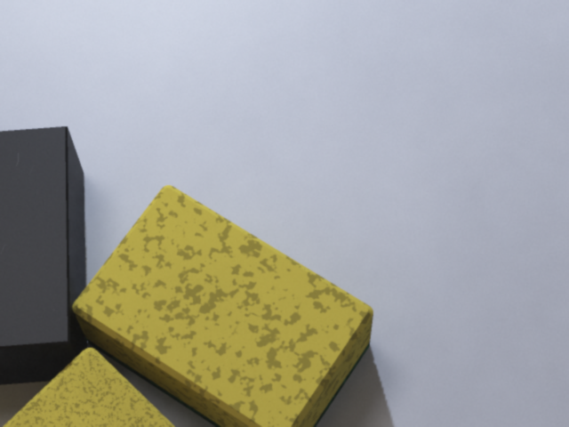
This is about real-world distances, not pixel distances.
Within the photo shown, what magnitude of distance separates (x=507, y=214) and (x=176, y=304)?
146 millimetres

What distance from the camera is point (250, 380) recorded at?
0.499 meters

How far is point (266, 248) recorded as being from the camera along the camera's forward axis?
520 millimetres

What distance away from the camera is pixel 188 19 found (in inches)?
23.88

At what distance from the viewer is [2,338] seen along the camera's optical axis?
0.502m

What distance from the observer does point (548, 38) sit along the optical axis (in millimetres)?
599

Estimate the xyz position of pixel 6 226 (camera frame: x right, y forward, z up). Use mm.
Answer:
(-104, 520, -5)

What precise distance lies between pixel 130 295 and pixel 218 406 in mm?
53

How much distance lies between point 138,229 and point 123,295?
0.089 ft

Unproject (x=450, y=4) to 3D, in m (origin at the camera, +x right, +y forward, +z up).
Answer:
(0.073, 0.607, 0.091)

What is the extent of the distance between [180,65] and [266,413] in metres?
0.174

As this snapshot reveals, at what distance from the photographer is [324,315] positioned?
0.508m

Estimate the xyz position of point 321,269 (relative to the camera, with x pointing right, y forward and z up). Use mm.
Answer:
(15, 558, -22)

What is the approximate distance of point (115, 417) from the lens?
0.495m

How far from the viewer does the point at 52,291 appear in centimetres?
50.9

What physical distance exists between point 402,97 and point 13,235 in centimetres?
17.7

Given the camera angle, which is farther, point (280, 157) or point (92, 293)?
point (280, 157)

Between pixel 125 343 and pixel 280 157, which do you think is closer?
pixel 125 343

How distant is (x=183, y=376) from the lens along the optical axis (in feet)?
1.641

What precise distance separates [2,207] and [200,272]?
0.079 m
